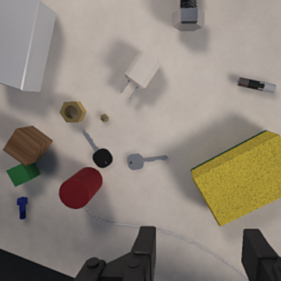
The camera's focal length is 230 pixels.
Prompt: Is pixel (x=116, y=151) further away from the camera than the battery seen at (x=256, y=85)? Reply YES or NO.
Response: YES

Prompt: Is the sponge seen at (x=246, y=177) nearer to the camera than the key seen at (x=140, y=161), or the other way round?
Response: Closer: the sponge

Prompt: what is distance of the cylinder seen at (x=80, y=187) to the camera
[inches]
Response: Close to 10.8in.

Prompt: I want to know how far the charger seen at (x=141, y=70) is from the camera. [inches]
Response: It's roughly 10.4in from the lens.

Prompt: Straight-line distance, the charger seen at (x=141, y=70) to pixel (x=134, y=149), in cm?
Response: About 10.1cm apart.

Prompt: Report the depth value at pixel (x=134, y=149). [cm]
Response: Close to 30.9cm.

